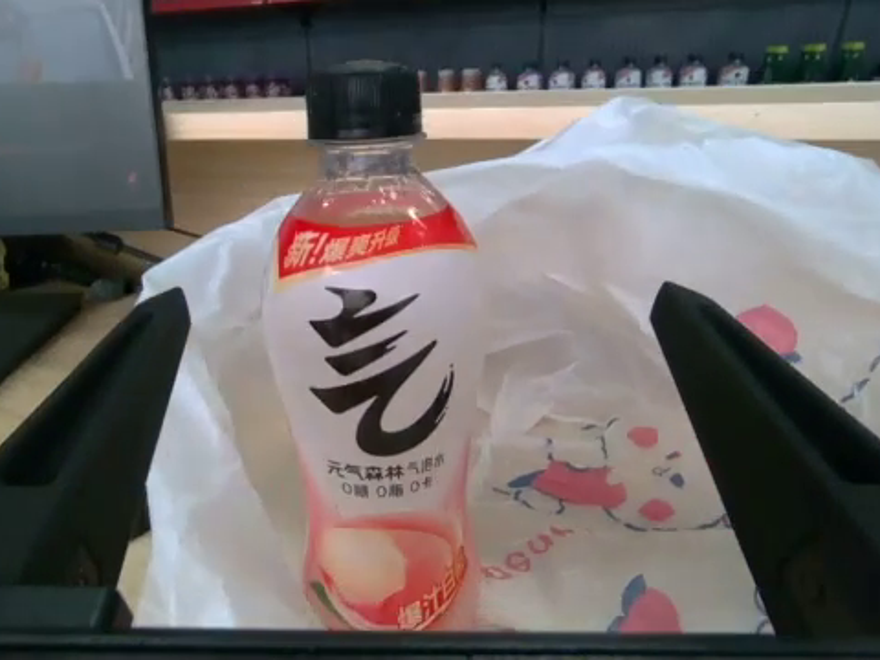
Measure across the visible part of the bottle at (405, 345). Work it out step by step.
Actual size ≈ 5.8 cm
Edges: (268, 345), (481, 345)
Size in pixels = 481 − 268 = 213 px
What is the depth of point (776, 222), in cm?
21.9
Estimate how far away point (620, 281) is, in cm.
27.1
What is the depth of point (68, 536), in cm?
7.4
